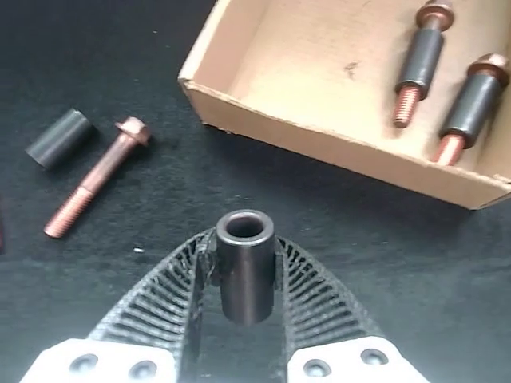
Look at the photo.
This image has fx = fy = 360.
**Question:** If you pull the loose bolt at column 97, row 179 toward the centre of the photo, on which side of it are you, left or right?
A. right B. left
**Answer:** A.

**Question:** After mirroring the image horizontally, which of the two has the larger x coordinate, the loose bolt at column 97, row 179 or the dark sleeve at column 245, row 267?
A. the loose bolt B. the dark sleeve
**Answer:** A.

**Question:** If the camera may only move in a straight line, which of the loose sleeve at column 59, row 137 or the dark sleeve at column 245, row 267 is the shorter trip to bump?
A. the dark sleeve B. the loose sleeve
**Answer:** A.

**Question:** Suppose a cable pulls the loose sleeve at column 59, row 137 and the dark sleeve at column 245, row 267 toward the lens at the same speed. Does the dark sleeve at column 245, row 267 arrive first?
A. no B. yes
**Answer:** B.

